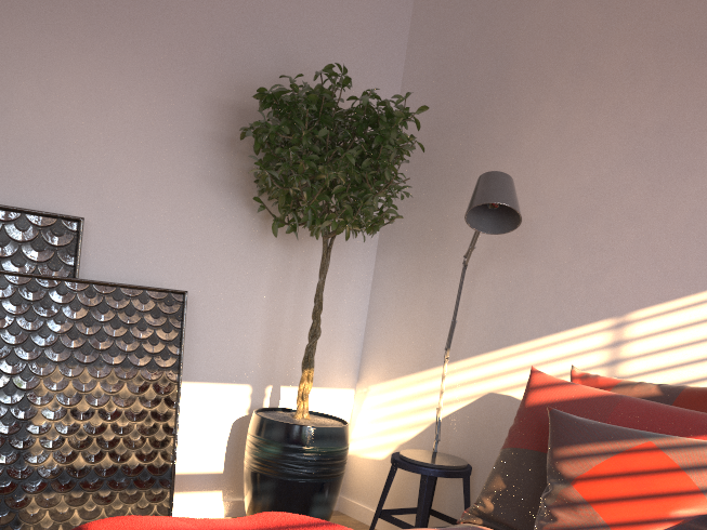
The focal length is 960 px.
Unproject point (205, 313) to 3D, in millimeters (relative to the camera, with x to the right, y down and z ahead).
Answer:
(-637, 211, 4180)

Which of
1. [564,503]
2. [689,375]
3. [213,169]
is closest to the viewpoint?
[564,503]

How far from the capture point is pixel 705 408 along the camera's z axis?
2.91 meters

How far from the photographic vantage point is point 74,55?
377cm

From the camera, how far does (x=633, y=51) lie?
3.64 meters

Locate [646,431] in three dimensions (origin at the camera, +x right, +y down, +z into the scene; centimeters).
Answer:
(87, 49, 278)

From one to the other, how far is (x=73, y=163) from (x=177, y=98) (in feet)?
1.68

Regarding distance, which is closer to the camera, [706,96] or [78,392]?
[706,96]

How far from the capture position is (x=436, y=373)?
4.27m

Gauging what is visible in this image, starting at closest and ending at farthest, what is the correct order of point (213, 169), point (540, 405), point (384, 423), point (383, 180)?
point (540, 405) → point (383, 180) → point (213, 169) → point (384, 423)

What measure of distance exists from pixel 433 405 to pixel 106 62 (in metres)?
1.95

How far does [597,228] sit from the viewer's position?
12.0ft

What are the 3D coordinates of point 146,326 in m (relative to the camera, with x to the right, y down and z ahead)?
(-0.81, 0.24, 3.83)

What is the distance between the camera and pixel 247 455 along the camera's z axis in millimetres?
4005

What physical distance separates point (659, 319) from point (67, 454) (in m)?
2.24

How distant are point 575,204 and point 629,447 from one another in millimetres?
1386

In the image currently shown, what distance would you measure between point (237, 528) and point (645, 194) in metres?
2.05

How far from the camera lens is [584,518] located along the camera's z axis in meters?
2.45

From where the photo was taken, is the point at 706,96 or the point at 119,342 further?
the point at 119,342

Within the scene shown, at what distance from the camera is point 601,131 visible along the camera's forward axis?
3714 millimetres

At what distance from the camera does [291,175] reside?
13.1 feet

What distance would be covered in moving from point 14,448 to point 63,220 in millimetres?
864
